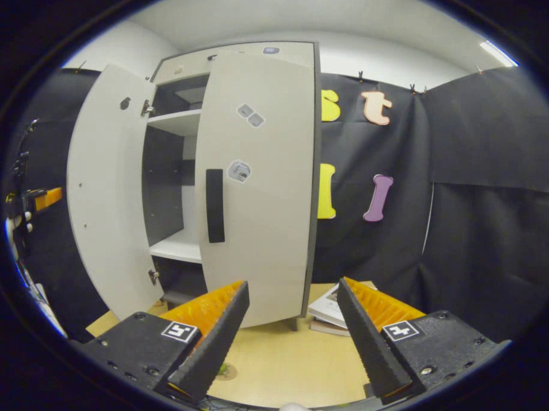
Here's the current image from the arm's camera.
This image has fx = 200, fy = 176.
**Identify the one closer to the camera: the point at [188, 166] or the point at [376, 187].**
the point at [188, 166]

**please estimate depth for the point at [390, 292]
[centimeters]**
102.4 cm

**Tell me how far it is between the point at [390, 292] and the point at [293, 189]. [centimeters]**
119.9 cm

